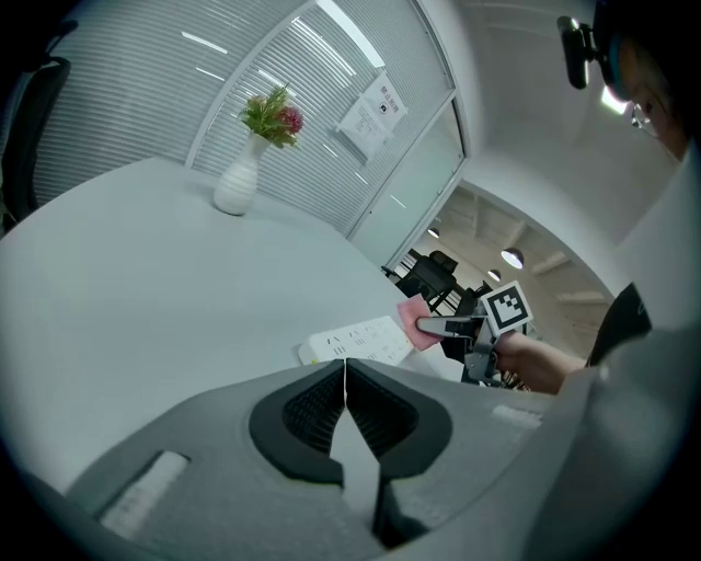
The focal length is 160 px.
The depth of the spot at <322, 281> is 363 millimeters.
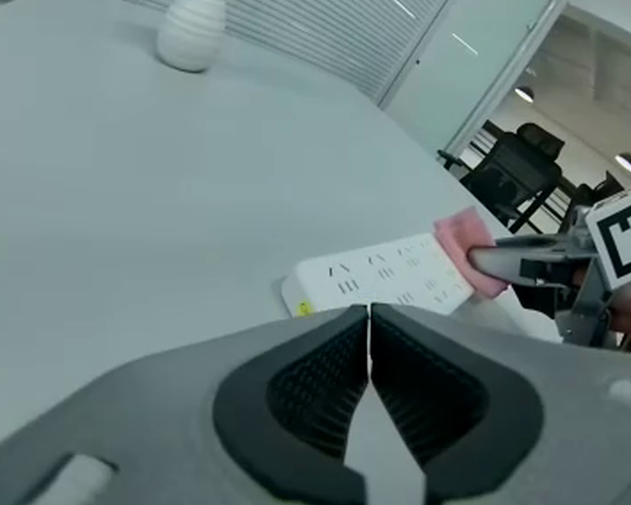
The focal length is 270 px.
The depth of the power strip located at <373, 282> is 202 millimeters.
